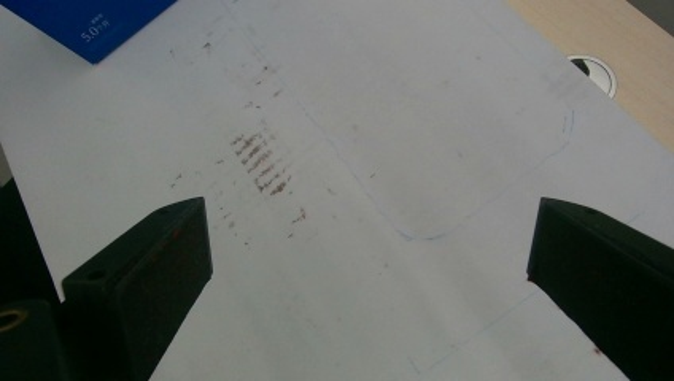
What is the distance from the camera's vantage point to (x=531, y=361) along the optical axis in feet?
0.814

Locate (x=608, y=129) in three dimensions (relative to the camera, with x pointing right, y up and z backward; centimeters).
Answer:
(21.6, 4.8, -27.3)

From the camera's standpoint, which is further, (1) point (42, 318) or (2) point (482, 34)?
(2) point (482, 34)

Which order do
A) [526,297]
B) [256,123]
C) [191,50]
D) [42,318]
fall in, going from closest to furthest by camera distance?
[42,318] → [526,297] → [256,123] → [191,50]

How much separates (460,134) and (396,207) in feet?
0.272

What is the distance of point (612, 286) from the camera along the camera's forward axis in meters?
0.068

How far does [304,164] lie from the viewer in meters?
0.314

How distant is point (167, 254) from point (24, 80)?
49.2 centimetres

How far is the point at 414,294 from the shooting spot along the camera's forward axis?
27.3 cm

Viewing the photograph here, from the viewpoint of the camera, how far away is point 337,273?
0.944 feet

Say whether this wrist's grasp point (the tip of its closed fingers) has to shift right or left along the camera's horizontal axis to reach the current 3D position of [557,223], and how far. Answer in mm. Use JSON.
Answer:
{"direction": "right", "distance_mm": 43}

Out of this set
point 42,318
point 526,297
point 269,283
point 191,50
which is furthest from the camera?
point 191,50

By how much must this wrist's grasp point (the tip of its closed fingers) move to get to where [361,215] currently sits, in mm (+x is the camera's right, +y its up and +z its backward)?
(13, -15, -183)

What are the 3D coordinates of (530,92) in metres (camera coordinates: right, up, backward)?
(0.164, 0.082, -0.290)

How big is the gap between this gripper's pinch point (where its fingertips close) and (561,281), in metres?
0.056

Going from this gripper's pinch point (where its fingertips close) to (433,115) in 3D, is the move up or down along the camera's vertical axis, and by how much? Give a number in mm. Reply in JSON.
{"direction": "up", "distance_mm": 72}

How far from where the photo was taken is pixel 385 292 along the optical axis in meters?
0.277

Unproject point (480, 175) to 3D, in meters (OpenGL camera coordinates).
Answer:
(0.119, 0.012, -0.284)

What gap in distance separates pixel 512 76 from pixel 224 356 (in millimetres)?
343

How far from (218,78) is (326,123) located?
0.128m

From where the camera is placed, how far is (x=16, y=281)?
0.354m

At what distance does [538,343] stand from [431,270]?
0.089 m

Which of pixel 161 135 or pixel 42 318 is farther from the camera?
pixel 161 135

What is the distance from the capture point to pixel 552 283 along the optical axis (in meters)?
0.085

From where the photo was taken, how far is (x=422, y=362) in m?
0.261

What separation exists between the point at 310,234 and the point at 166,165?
0.543ft
